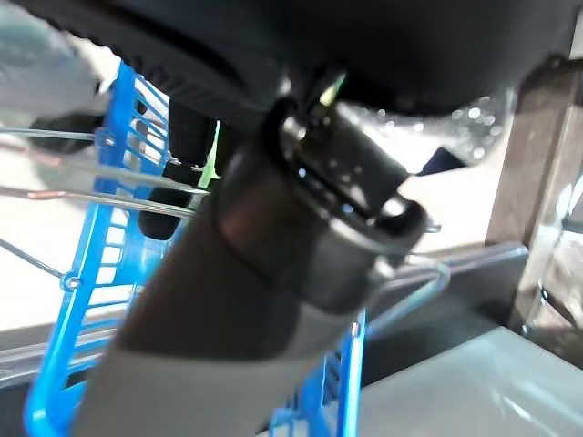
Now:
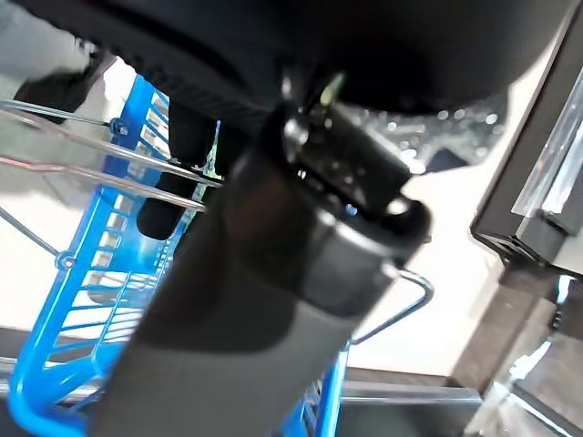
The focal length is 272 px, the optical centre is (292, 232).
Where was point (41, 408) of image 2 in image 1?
out of view
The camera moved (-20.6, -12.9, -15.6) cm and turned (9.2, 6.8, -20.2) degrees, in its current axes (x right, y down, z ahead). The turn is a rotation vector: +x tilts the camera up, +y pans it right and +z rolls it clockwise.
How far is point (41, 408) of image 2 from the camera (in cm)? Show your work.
Match in image 1: out of view, so can't triangulate
Depth ≈ 21.8 cm
